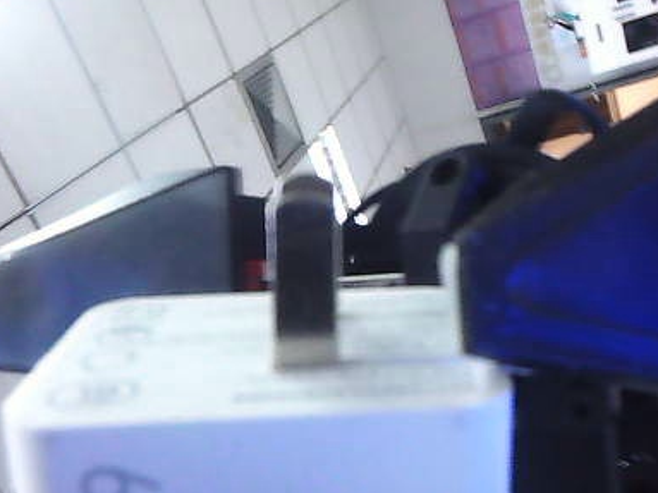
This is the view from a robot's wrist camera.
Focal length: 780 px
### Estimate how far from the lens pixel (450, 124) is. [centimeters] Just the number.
543.5

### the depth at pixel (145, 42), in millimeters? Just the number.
2949

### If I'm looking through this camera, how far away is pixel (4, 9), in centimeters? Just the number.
233.1

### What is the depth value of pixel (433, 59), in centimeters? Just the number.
532.7

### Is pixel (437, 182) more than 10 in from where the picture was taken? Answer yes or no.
no

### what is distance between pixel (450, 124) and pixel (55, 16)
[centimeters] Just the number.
337.2

